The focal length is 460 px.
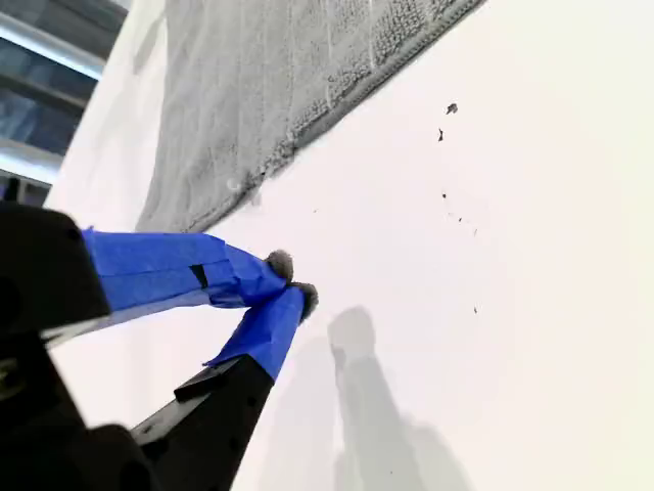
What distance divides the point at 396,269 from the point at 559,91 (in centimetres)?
6.5

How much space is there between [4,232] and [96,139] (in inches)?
24.40

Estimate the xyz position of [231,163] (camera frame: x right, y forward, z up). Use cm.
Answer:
(-5.4, 25.0, 4.4)

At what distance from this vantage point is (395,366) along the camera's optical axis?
134 mm

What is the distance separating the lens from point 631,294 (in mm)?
95

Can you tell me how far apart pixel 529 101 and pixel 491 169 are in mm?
20

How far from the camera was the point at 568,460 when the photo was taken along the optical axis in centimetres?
9.5

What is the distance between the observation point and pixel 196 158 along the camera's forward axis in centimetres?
29.3

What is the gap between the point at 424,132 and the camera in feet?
0.489

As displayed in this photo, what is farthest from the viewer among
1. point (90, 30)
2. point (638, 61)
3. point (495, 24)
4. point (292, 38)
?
point (90, 30)

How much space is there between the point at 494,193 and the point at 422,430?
0.215 ft

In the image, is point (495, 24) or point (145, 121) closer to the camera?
point (495, 24)

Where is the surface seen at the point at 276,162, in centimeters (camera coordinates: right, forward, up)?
(-2.5, 21.4, 3.8)

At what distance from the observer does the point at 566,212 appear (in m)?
0.108

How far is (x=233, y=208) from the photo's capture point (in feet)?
0.795

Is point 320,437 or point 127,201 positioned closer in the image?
point 320,437

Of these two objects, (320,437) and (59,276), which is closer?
(59,276)

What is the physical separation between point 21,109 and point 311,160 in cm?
236.6

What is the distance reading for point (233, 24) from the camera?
308 mm

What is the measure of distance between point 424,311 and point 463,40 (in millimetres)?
86

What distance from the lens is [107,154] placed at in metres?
0.522

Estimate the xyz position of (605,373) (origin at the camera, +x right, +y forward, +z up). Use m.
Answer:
(0.056, 0.095, -0.026)

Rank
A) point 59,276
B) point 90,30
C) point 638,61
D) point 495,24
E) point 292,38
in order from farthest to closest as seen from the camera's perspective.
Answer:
point 90,30, point 292,38, point 495,24, point 638,61, point 59,276
